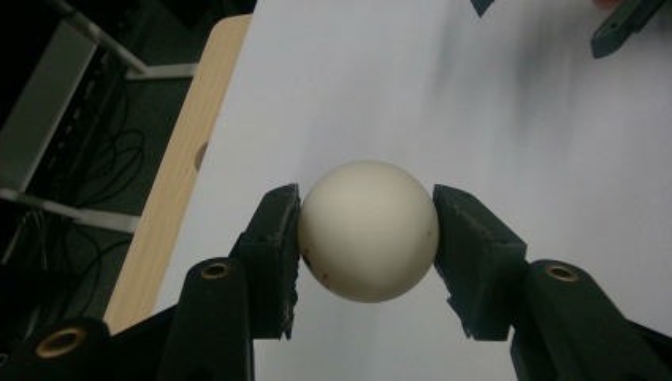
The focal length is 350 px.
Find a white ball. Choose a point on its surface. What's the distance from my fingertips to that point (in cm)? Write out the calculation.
Where the fingertips would meet: at (365, 213), depth ≈ 11.4 cm
White ball: at (366, 218), depth ≈ 7.7 cm
Forward = object depth - fingertip depth = 7.7 - 11.4 = -3.7 cm
Right of the fingertips ≈ -0.3 cm
Down from the fingertips ≈ -0.1 cm
Distance = sqrt(forward^2 + right^2 + down^2) = sqrt((-3.7)^2 + (-0.3)^2 + (-0.1)^2) = 3.7 cm
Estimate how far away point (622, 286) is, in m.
0.254
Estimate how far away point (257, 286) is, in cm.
7.2
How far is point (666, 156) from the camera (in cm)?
27.3
